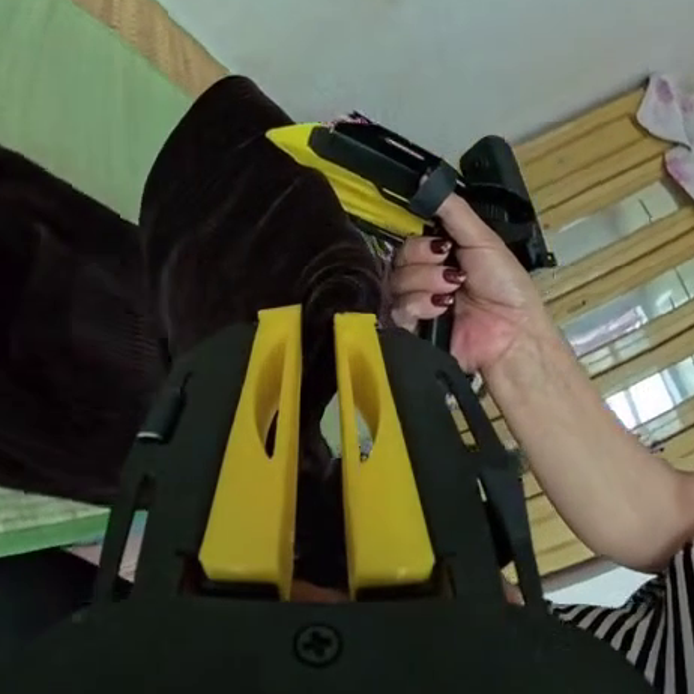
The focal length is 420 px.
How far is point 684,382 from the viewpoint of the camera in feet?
5.293

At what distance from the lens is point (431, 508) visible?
0.240 feet

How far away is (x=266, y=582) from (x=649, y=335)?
2.161 metres

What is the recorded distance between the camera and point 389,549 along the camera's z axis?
0.219ft

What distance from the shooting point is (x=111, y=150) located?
49.8 cm

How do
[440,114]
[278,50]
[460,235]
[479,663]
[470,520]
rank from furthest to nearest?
[440,114] → [278,50] → [460,235] → [470,520] → [479,663]

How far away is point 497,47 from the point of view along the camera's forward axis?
1.241m

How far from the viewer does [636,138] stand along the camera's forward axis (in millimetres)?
1704

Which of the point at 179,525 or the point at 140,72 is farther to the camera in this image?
the point at 140,72

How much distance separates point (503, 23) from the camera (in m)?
1.133

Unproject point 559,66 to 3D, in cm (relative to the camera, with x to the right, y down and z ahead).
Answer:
(92.8, -117.4, 142.8)

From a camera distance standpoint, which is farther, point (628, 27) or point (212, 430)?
point (628, 27)

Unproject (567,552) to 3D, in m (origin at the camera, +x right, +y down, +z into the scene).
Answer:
(1.085, 1.000, 1.772)

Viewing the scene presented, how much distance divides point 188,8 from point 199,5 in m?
0.027

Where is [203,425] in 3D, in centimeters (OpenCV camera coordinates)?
(-3.0, 1.7, 8.4)

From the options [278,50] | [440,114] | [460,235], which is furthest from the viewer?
[440,114]

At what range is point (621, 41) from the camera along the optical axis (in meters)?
1.325

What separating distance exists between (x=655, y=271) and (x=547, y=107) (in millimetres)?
925

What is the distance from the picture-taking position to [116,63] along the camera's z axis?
56.3 centimetres

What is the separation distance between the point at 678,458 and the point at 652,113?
171.0 centimetres

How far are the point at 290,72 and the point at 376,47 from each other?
28.4 cm

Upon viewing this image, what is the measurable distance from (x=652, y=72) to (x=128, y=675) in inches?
106.35

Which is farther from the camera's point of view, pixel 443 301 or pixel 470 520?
pixel 443 301
